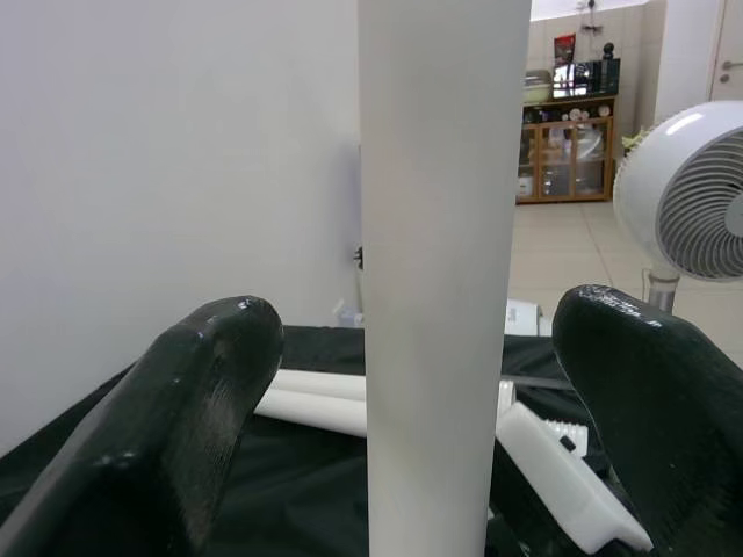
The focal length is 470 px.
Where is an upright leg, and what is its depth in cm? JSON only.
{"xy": [435, 232], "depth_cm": 9.5}
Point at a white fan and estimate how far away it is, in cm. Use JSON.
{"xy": [697, 197], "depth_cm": 59.1}
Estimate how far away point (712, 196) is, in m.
0.59
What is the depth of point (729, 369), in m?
0.06
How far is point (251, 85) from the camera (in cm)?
86.1
